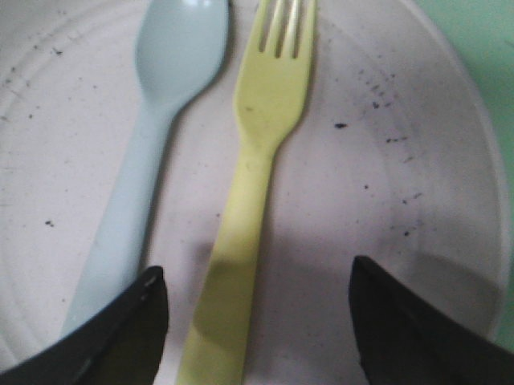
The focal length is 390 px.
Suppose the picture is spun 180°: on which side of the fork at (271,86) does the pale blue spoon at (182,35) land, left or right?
right
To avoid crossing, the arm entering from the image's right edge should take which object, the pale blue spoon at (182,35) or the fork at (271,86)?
the fork
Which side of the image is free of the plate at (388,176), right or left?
left
